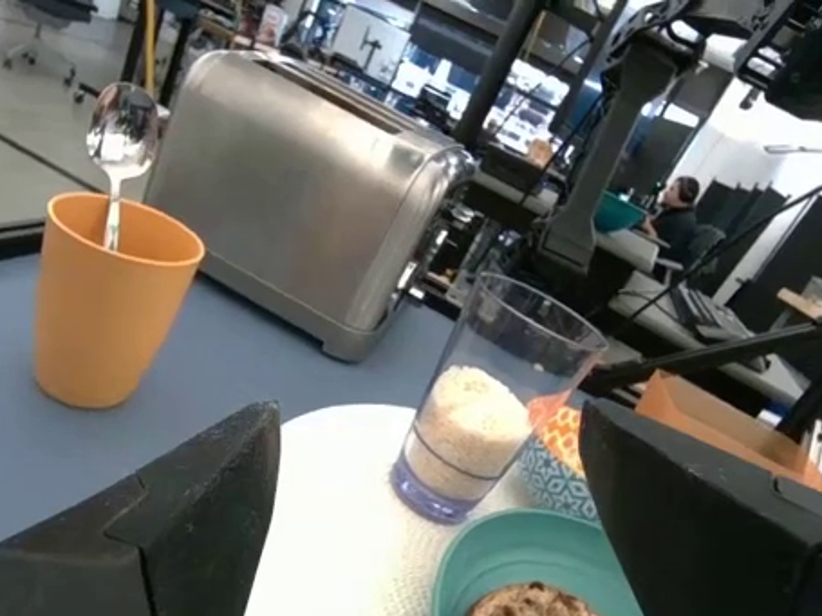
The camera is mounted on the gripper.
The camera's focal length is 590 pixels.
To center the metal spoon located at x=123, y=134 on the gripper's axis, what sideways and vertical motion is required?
Move 0.153m left and 0.048m up to align with the metal spoon located at x=123, y=134.
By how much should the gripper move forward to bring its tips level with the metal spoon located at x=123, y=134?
Still 0.250m.
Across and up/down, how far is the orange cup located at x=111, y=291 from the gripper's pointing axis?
To line the gripper up with the orange cup located at x=111, y=291 in its own frame, it should move 0.146m left and 0.027m down.
